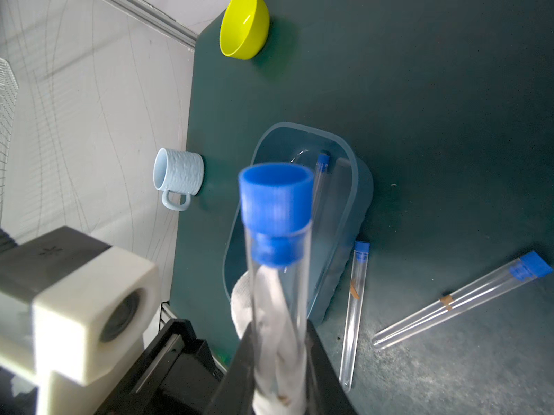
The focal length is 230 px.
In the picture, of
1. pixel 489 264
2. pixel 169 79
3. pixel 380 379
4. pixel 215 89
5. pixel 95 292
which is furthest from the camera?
pixel 169 79

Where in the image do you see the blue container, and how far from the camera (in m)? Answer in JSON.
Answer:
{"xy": [355, 201], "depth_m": 0.220}

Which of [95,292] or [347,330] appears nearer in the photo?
[95,292]

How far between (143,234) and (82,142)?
9.70 inches

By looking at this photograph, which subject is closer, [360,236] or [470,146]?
[470,146]

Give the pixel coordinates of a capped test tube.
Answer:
(278, 279)

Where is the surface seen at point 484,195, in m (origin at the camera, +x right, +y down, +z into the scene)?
(0.176, -0.010, 0.197)

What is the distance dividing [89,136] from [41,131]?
0.079m

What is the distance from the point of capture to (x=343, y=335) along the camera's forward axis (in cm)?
27.5

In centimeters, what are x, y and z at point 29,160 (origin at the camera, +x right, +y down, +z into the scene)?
(-51.2, -9.1, 47.6)

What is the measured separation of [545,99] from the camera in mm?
176

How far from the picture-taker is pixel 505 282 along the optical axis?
0.184 metres

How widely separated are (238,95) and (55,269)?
47.2cm

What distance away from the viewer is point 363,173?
0.232 metres

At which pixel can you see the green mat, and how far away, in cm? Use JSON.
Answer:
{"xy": [458, 108], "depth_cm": 21.5}

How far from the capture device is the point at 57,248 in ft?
0.284

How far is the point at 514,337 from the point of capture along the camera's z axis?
0.179 meters

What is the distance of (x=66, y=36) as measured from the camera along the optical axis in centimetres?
49.9

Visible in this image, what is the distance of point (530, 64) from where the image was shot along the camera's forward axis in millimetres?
184

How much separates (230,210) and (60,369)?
39.5 cm
